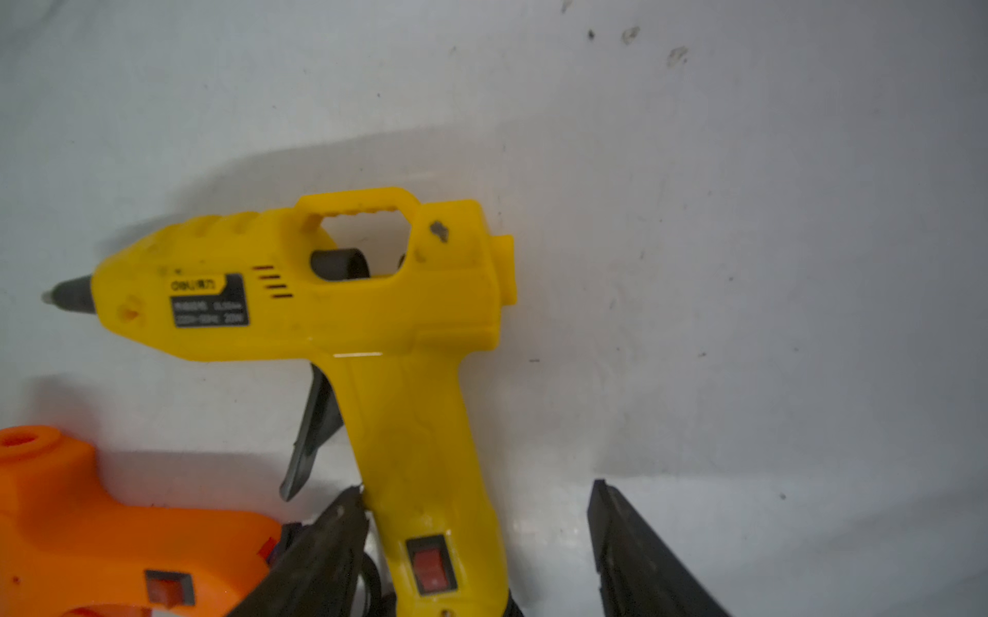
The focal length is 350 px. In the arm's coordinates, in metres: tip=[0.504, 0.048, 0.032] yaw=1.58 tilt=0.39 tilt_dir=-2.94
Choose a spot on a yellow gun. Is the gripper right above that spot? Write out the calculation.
Yellow gun: pixel (245, 286)
Going straight down, the gripper lands at: (484, 505)
Error right in the picture ~ -0.052 m
Error up in the picture ~ 0.056 m
Picture right, in the arm's axes = (cos(yaw), sin(yaw)) = (cos(1.58), sin(1.58)) = (-0.009, 1.000)
Picture up, in the arm's axes = (-sin(yaw), cos(yaw)) = (-1.000, -0.009)
Move = error right * picture right + error up * picture up = -0.052 * (-0.009, 1.000) + 0.056 * (-1.000, -0.009) = (-0.056, -0.053) m
New position = tip + move = (0.504, 0.048) + (-0.056, -0.053) = (0.448, -0.005) m
Length of the move = sqrt((-0.056)**2 + (-0.053)**2) = 0.077 m
Lined up (within 0.02 m)? 0.077 >= 0.02, so no
